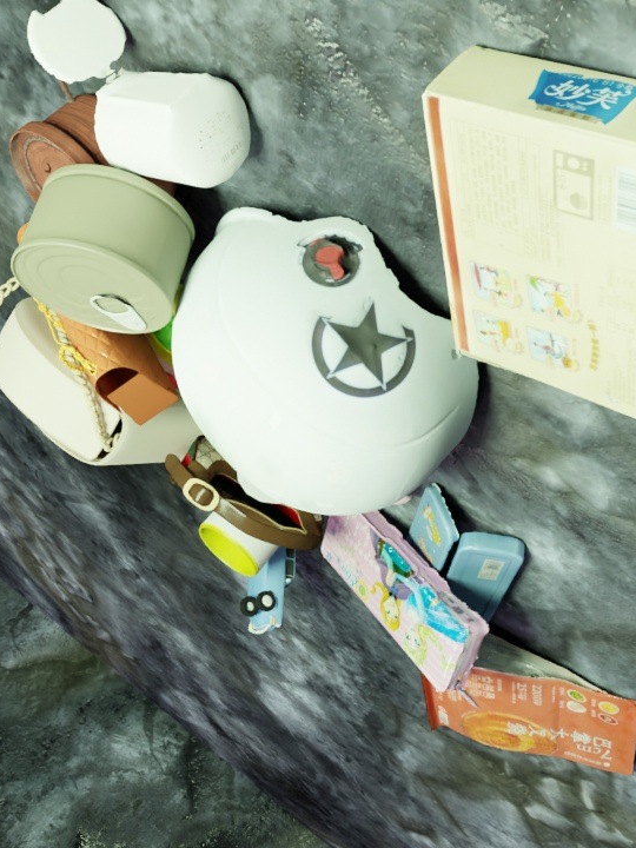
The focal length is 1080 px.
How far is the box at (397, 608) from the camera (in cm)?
108.0
